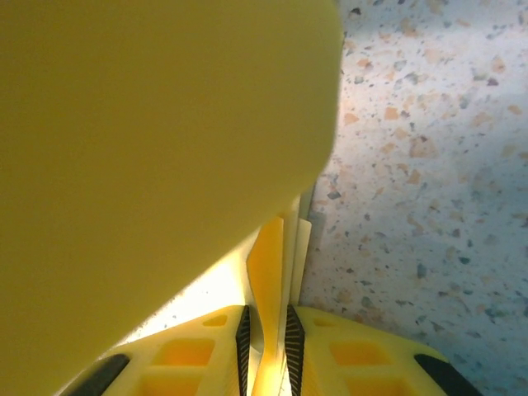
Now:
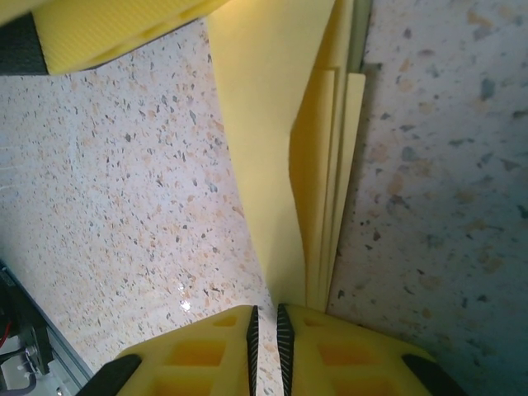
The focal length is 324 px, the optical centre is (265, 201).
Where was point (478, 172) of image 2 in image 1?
[416, 327]
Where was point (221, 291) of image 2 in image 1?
hidden
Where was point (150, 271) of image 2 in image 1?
hidden
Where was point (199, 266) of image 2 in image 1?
hidden
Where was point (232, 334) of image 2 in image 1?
on the gripper
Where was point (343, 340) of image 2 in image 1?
on the gripper
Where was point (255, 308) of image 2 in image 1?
on the gripper
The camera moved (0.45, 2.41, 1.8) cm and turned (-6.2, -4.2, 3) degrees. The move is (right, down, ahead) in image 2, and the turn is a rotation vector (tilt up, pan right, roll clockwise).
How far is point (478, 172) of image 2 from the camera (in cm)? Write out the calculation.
Match in image 1: (416, 327)
Lens distortion: small
Without the rotation = (416, 327) rotated by (6.2, 4.2, -3) degrees = (446, 283)
Parallax in y = 283 - 172 = 111 px
Pixels from centre = 283 - 201 = 82 px
Depth = (focal length × move down - pixels from centre × move ahead) / parallax = (324 × 2.41 - 82 × 1.8) / 111 = (780.84 - 147.6) / 111 = 633.24 / 111 = 5.7 cm
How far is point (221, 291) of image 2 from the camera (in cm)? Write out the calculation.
Match in image 1: hidden, so can't triangulate
Depth by eye ≈ 11.2 cm
